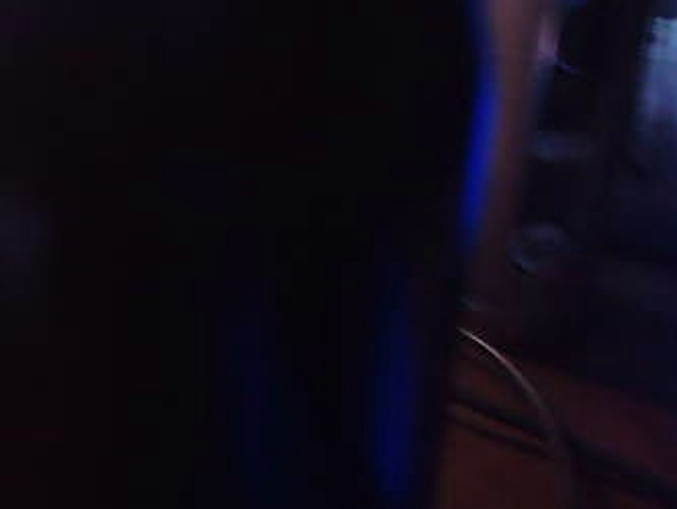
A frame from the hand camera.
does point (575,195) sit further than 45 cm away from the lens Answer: no
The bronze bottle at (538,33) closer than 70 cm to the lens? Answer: yes
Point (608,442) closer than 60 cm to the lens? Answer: yes
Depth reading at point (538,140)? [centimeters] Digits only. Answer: 31.6
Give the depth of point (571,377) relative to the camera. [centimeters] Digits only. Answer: 33.7
